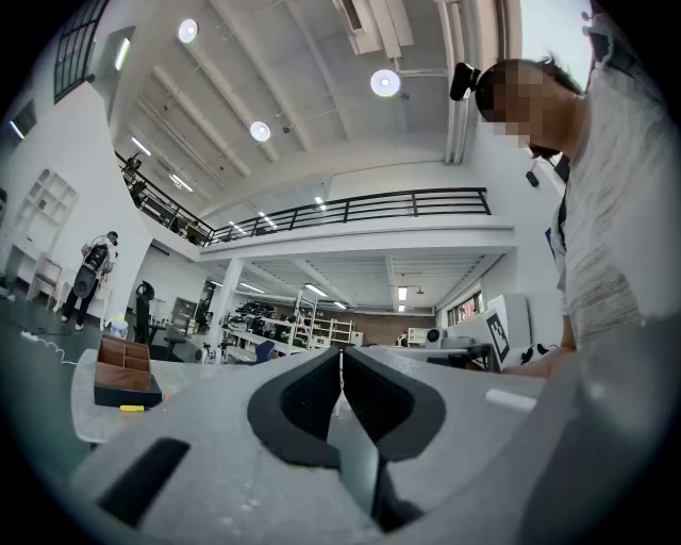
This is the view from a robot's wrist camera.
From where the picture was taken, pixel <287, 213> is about 3.80 m away.
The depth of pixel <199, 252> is 4.32 m.
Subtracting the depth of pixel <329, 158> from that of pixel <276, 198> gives 0.60 m.
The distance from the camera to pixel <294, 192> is 4.43 m.
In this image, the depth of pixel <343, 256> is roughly 2.71 m.
